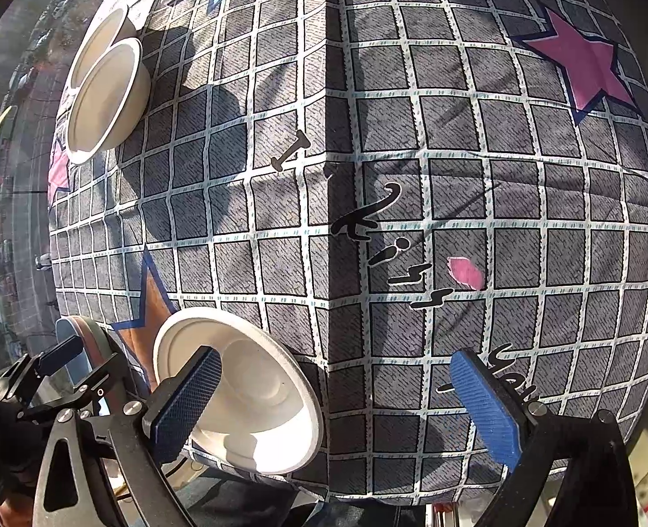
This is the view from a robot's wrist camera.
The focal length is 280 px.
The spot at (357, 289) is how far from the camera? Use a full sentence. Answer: The camera's distance to the spot at (357, 289) comes out to 18 centimeters.
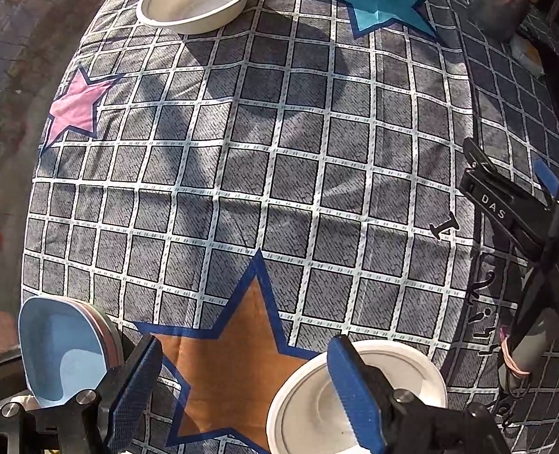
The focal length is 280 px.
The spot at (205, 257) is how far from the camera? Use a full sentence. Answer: The camera's distance to the spot at (205, 257) comes out to 24 centimeters.
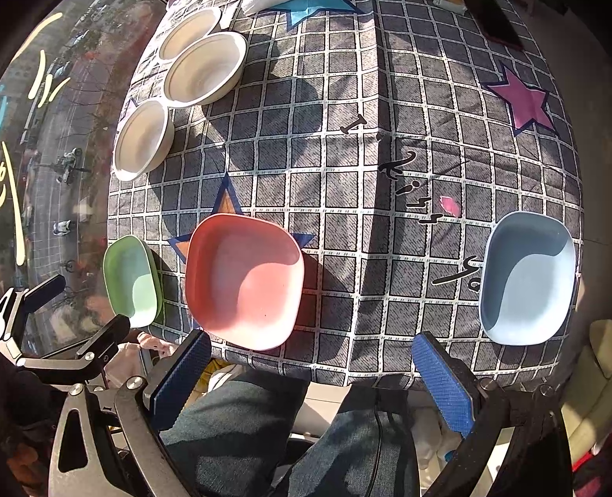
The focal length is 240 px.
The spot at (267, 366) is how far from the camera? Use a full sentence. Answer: The camera's distance to the spot at (267, 366) comes out to 27 centimeters.
